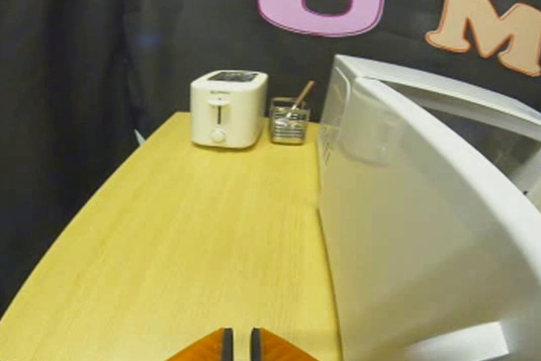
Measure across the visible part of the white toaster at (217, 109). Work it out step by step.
Actual span ~ 13.4 cm
Opposite edges: (189, 109), (263, 109)
Span in pixels = 263 - 189 = 74 px
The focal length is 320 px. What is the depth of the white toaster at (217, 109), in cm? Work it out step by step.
Depth = focal length * actual span / span in pixels = 320 * 13.4 / 74 = 57.9 cm
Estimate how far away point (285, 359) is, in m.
0.111
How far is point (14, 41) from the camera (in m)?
0.337
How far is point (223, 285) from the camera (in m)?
0.344
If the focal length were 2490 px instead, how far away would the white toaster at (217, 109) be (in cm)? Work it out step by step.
Depth = focal length * actual span / span in pixels = 2490 * 13.4 / 74 = 450.9 cm
